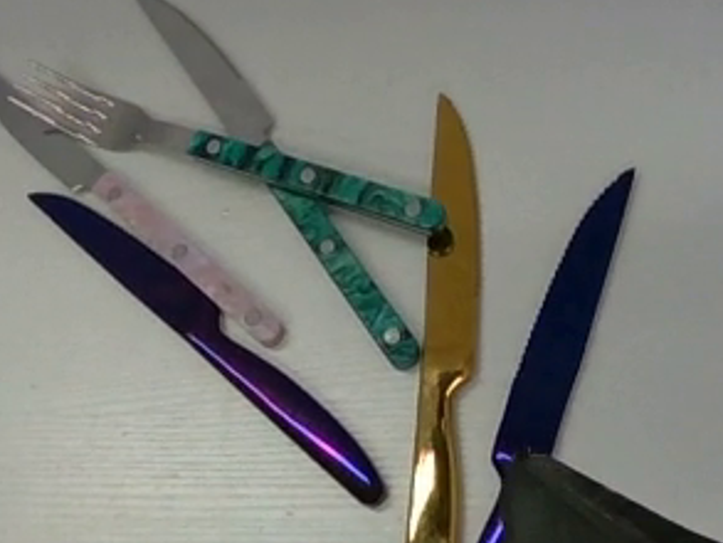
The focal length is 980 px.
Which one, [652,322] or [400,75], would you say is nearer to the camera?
[652,322]

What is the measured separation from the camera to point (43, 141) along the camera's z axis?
0.439m

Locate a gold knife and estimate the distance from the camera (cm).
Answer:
(437, 368), 35.0 cm

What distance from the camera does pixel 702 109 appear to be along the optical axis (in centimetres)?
36.7

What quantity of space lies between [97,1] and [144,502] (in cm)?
24.7

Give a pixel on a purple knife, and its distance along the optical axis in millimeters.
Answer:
(206, 331), 378 millimeters

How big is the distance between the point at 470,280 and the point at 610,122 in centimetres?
7.8

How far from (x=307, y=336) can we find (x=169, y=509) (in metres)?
0.084

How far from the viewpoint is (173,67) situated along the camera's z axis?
1.435 ft

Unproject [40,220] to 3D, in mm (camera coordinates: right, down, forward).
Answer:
(-144, -23, 424)

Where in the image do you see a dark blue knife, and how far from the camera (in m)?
(539,393), 0.337 m

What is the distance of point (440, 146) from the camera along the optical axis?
1.266 ft

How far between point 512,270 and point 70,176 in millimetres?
199

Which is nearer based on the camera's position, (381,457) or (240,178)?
(381,457)

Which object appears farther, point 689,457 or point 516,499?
point 689,457

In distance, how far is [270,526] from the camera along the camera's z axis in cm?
34.5

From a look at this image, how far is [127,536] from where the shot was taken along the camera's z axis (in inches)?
14.03

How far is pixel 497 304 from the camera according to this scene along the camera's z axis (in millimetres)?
357

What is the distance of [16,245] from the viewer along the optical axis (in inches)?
16.63

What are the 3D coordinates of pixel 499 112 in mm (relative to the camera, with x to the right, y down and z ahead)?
(51, -60, 387)

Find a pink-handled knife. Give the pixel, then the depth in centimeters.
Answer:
(169, 245), 39.5 centimeters
